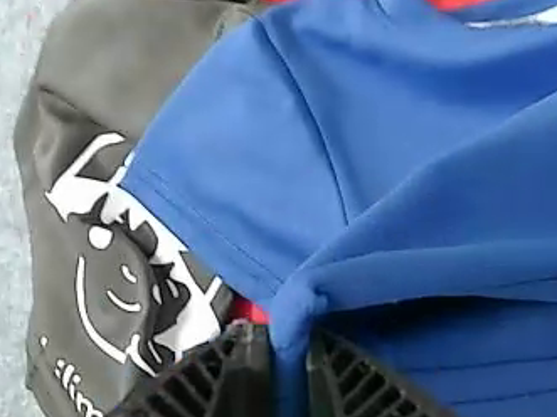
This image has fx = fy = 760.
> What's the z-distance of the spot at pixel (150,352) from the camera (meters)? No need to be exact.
0.34 meters
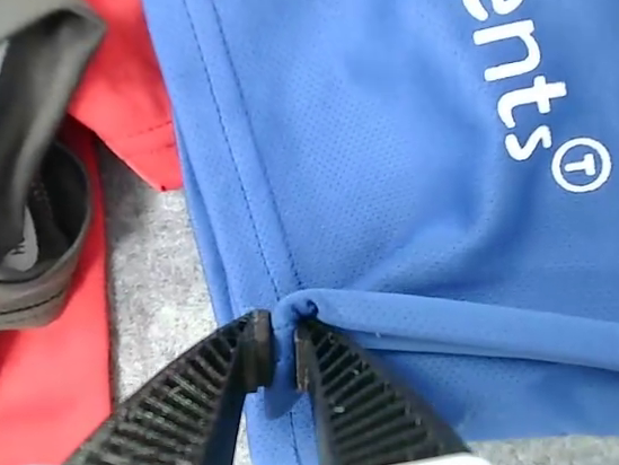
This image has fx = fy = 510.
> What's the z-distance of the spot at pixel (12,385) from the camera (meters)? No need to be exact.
0.15 meters
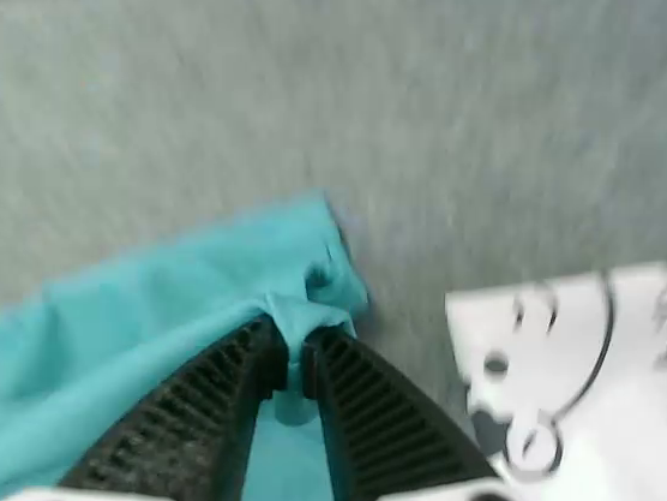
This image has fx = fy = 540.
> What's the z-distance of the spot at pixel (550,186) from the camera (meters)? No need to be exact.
0.28 meters
